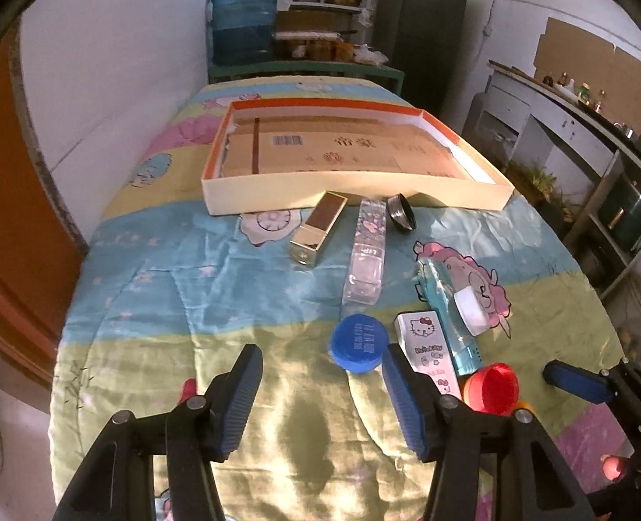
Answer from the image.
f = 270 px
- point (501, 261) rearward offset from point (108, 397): 9.4 cm.
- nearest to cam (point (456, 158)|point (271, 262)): Point (271, 262).
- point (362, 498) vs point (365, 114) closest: Point (362, 498).
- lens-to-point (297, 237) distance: 16.6 cm.
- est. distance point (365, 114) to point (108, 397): 44.0 cm.
